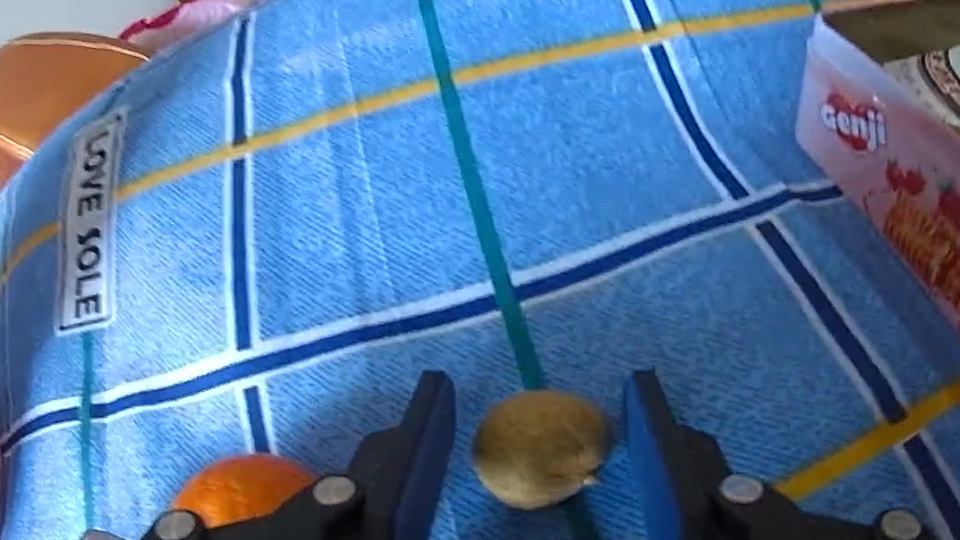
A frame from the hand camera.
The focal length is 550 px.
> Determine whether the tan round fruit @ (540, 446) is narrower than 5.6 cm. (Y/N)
Y
